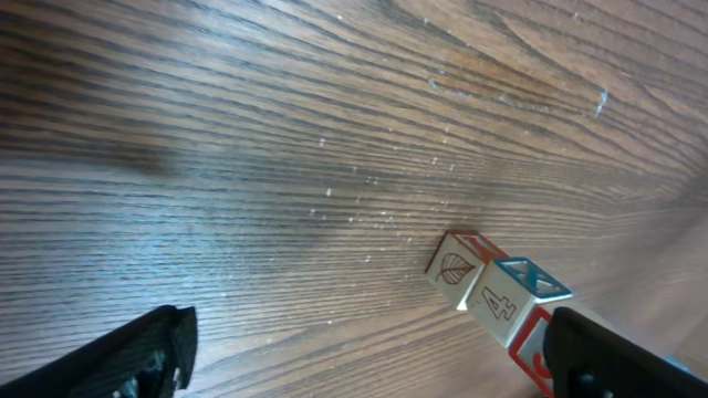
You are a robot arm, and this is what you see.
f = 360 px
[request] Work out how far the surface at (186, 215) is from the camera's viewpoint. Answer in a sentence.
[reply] From the viewpoint of this photo, the surface at (186, 215) is 5.0 in away.
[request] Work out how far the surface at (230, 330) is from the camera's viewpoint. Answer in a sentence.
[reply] From the viewpoint of this photo, the surface at (230, 330) is 6.4 in away.
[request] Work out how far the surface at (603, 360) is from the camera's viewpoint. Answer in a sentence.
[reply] From the viewpoint of this photo, the surface at (603, 360) is 2.7 in away.
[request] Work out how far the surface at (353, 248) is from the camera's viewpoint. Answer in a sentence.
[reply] From the viewpoint of this photo, the surface at (353, 248) is 6.8 in away.
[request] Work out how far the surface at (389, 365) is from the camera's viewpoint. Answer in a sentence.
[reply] From the viewpoint of this photo, the surface at (389, 365) is 9.6 in away.
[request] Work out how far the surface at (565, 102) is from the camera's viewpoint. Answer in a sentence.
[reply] From the viewpoint of this photo, the surface at (565, 102) is 7.6 in away.
